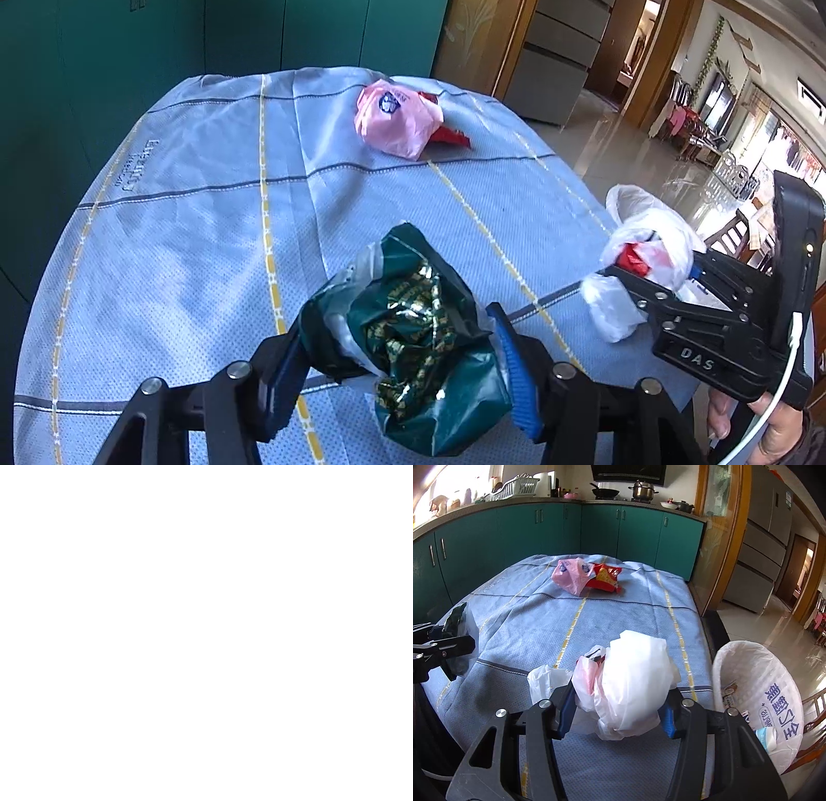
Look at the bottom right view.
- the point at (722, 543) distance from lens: 84.8 centimeters.
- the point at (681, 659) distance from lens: 19.2 centimeters.
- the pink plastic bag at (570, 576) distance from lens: 25.9 centimeters.
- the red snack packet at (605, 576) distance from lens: 30.3 centimeters.
